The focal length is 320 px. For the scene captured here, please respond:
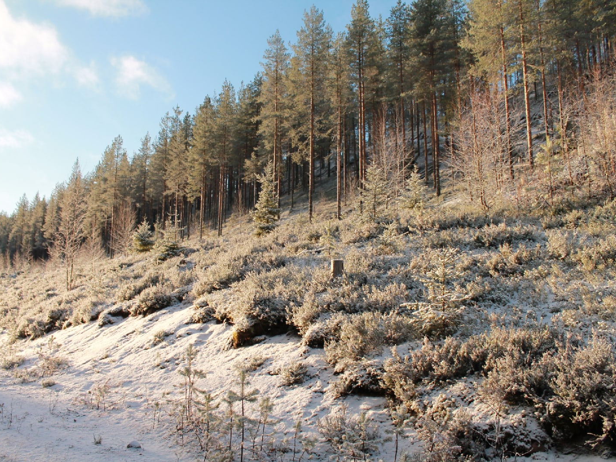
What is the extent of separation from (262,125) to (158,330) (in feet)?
83.0

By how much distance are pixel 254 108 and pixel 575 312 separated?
40265mm

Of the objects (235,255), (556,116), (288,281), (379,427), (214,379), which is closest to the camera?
(379,427)

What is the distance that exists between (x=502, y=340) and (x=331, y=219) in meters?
16.2

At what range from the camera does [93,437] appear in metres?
4.55

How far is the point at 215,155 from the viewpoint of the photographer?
112ft

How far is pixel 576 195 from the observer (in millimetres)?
13128

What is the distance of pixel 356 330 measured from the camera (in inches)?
236

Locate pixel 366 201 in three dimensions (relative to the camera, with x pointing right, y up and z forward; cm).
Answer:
(268, 137, 1524)

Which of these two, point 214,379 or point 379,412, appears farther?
point 214,379

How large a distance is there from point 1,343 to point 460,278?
1612 centimetres

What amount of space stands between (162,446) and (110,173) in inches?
1784

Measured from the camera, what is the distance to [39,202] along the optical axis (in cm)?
6148

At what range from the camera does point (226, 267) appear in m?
10.9

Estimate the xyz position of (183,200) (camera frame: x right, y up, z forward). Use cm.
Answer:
(-1775, 428, 4503)

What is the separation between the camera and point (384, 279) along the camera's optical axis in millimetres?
8413

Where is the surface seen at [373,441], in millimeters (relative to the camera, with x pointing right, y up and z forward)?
(810, -2633, 4094)

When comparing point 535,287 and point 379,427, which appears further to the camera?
point 535,287

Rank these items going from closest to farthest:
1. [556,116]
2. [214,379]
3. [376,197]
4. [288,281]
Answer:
[214,379] < [288,281] < [376,197] < [556,116]

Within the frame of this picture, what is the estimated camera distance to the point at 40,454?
3.93 metres

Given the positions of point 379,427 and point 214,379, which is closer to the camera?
point 379,427

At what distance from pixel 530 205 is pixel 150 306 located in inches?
578

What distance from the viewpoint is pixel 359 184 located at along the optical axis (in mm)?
26123
